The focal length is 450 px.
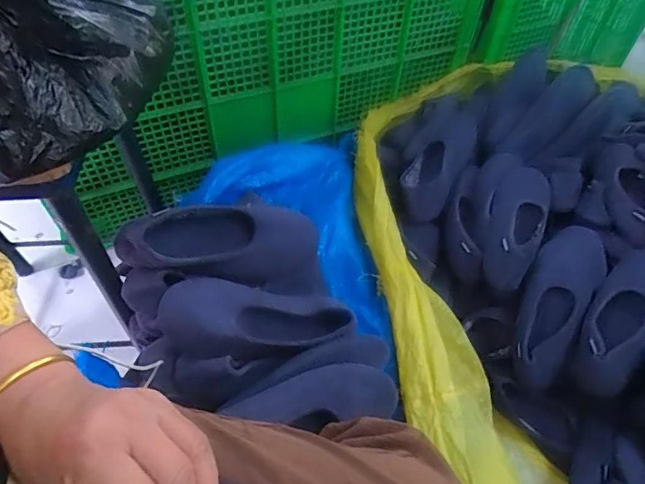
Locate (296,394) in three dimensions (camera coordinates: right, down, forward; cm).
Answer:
(-3.0, 18.1, 53.6)

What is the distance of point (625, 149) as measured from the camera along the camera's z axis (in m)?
0.914

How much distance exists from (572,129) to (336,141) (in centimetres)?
50.2

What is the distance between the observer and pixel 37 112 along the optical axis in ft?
1.286

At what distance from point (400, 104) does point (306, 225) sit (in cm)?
60.2

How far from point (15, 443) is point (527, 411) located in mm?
744

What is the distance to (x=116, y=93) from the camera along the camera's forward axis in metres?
0.477

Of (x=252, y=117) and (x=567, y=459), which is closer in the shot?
(x=567, y=459)

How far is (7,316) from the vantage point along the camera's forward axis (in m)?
0.293

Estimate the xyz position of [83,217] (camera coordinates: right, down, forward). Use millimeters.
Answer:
(-278, -28, 523)

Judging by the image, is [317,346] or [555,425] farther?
[555,425]

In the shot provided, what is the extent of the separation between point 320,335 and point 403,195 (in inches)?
17.61

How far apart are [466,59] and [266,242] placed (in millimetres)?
821

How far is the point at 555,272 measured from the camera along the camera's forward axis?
2.568 feet

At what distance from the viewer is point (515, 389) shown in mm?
762

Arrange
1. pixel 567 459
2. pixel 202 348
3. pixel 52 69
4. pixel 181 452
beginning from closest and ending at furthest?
pixel 181 452, pixel 52 69, pixel 202 348, pixel 567 459

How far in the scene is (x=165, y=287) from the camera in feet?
1.820

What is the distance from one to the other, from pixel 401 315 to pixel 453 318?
4.94 inches

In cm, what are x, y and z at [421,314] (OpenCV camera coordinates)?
(15.2, 11.1, 69.5)

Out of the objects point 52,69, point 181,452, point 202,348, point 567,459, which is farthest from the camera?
point 567,459

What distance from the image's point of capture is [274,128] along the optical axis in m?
0.973

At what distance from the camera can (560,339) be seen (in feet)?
2.505

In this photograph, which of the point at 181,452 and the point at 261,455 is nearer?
the point at 181,452
